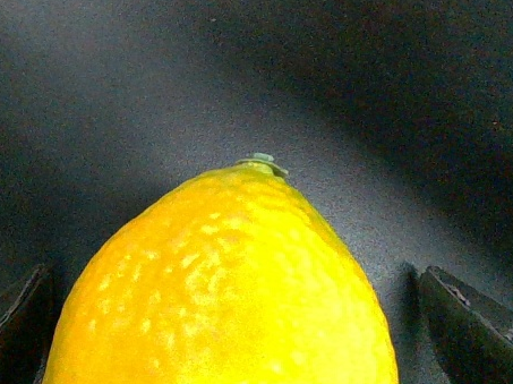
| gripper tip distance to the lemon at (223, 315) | 3.9 cm |
